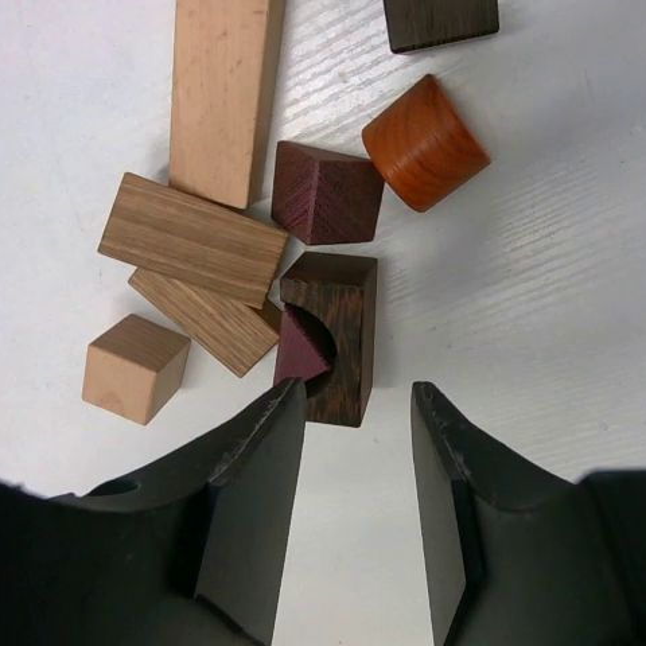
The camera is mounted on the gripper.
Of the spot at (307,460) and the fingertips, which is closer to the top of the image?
the fingertips
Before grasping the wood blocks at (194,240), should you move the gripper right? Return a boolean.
false
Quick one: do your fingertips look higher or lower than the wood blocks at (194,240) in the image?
lower
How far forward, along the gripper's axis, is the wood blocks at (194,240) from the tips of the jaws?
5.9cm
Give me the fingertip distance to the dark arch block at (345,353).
4.2cm
